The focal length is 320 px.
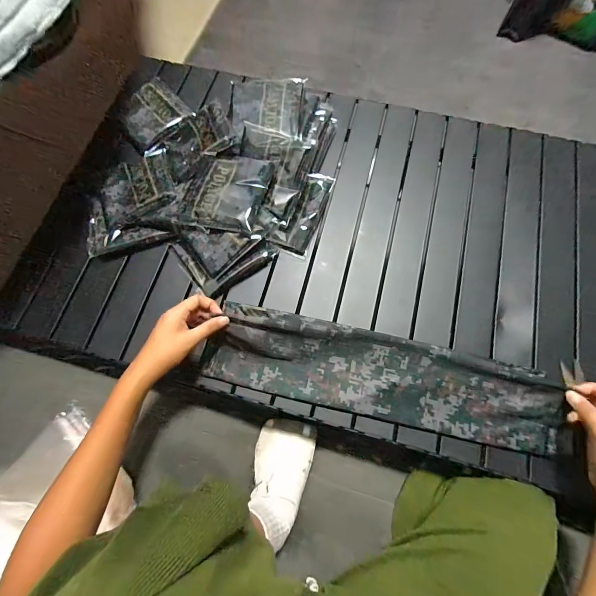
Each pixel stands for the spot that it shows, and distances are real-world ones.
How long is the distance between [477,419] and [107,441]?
1.507 feet

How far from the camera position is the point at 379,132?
59.9cm

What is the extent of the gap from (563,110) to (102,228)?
1528 millimetres

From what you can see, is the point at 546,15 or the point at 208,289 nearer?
the point at 208,289

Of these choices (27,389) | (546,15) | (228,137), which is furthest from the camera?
(546,15)

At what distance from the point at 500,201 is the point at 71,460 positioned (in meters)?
0.704

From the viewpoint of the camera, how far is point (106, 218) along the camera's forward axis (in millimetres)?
514

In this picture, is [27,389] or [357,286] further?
[27,389]

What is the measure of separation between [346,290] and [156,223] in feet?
1.063

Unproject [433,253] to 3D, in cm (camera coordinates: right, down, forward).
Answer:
(22.3, -7.4, 53.4)

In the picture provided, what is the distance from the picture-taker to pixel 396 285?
513mm

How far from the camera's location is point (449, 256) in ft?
1.741

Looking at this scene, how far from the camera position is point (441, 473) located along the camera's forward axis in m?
0.468

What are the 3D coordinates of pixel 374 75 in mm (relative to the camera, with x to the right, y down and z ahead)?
(270, -788, 1130)

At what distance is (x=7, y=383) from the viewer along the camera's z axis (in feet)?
1.844

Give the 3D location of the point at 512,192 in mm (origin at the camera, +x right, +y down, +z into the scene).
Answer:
(369, -184, 560)

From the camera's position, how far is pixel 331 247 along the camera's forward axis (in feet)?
1.754

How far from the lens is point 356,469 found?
19.71 inches

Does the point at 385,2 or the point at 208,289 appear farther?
the point at 385,2

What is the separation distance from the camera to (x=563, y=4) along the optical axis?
1201mm

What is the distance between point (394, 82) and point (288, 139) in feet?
2.837

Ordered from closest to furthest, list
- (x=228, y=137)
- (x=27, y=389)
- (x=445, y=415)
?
(x=445, y=415), (x=228, y=137), (x=27, y=389)

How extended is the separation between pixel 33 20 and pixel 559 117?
1.512 m
